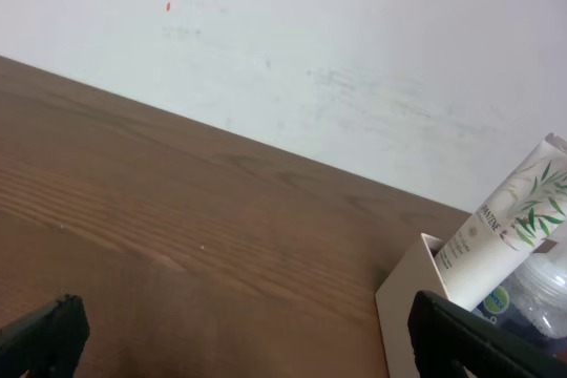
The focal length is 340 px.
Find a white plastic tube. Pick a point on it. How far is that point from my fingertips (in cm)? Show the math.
Where the fingertips would meet: at (236, 310), depth ≈ 9.5 cm
White plastic tube: at (527, 206), depth ≈ 23.9 cm
Ahead = object depth − fingertip depth = 23.9 − 9.5 = 14.4 cm
Right of the fingertips ≈ 20.5 cm
Down from the fingertips ≈ -2.2 cm
Total distance = √(ahead² + right² + down²) = √(14.4² + 20.5² + (-2.2)²) = 25.1 cm
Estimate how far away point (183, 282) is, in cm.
30.8
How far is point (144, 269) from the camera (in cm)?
30.7
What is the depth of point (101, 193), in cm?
37.5
